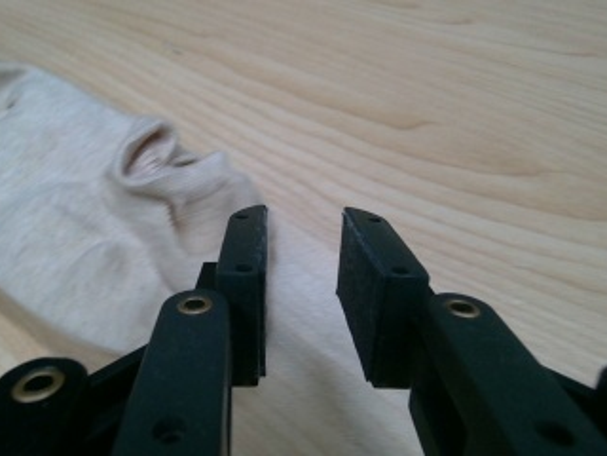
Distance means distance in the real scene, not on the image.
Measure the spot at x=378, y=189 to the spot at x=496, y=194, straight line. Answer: Roughly 4.5 centimeters
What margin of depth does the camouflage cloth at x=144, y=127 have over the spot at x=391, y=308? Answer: No camouflage cloth visible
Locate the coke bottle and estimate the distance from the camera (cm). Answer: No coke bottle visible
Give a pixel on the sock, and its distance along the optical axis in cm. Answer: x=50, y=209, 14.2 centimeters
